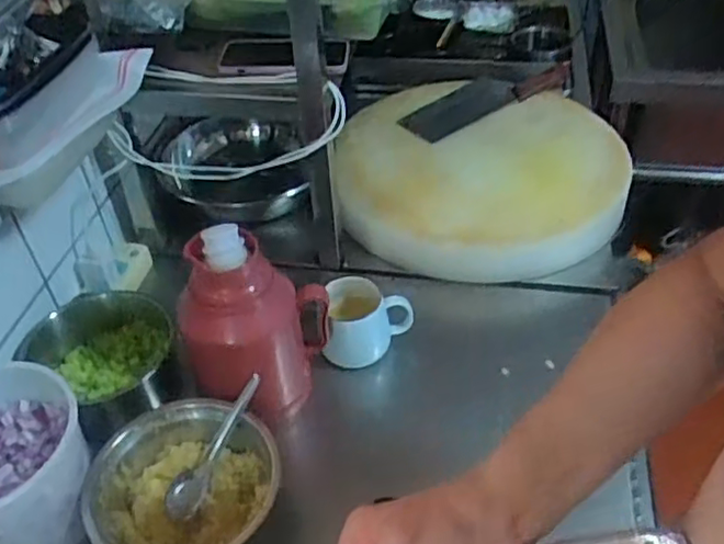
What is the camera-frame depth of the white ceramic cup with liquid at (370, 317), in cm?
88.1
